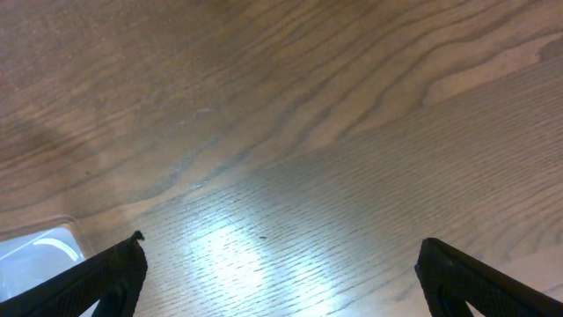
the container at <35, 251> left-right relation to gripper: left
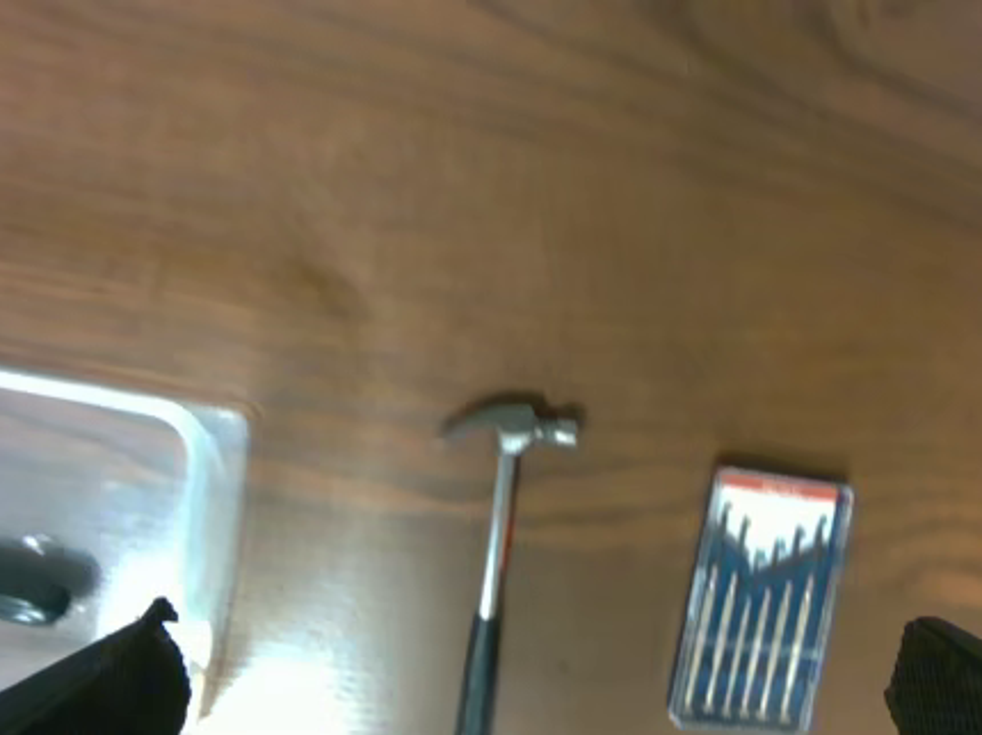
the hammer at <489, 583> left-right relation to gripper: left
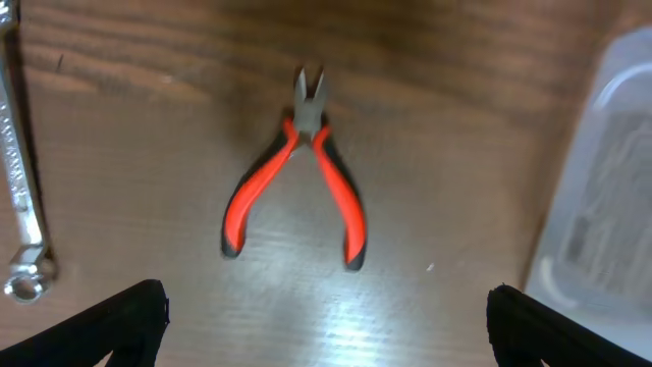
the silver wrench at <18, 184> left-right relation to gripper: left
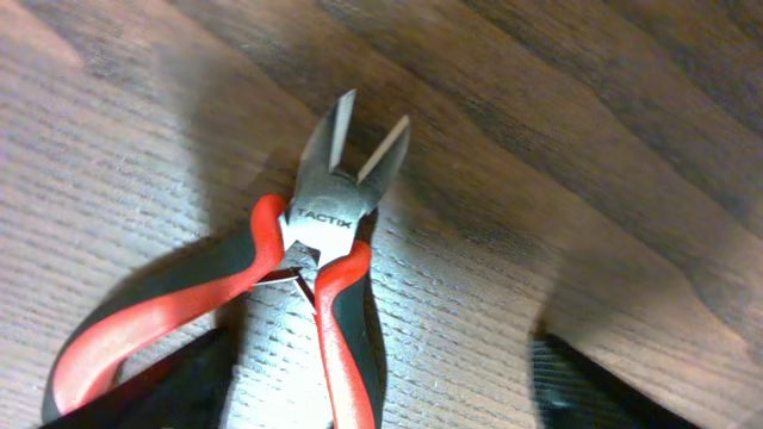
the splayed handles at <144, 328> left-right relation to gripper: left
